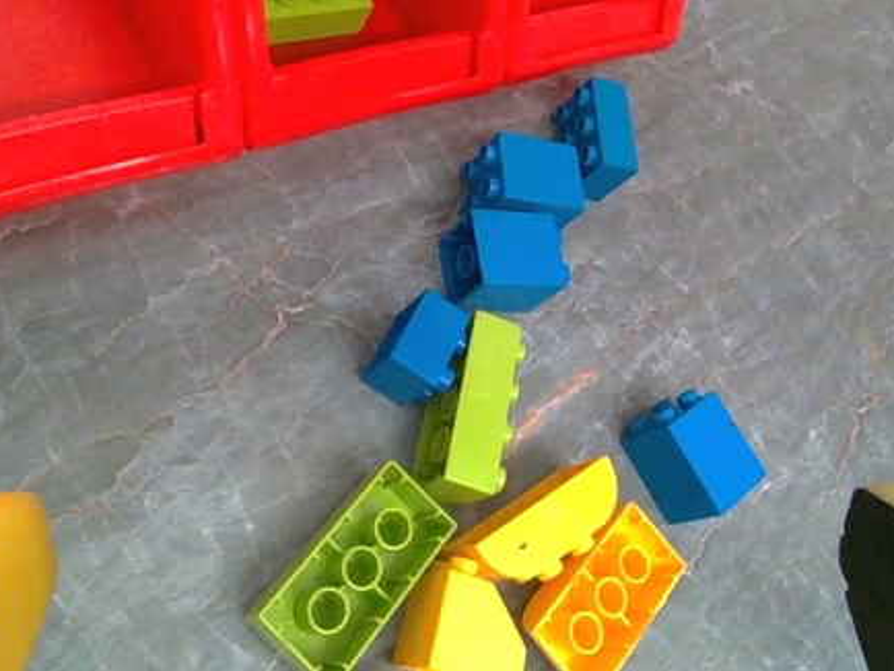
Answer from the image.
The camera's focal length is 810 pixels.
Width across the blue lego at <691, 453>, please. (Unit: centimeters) 4.3 cm
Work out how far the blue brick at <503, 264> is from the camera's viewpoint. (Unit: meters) 0.311 m
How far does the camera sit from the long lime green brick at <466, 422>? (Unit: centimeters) 27.6 cm
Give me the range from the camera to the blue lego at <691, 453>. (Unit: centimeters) 30.9 cm
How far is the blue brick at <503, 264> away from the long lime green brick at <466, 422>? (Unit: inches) 2.5 in
